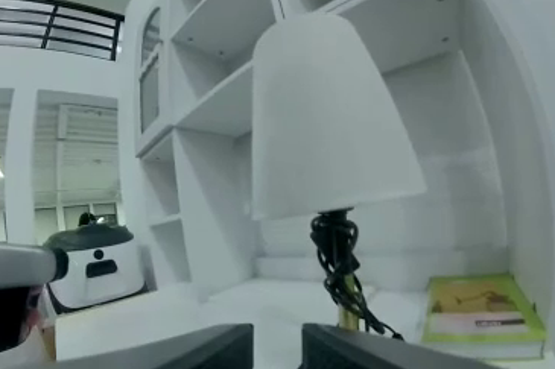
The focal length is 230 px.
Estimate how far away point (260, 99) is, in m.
0.177
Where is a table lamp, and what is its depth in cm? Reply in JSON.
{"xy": [332, 148], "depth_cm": 14.1}
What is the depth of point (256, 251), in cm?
75.7
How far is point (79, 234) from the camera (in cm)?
100.8
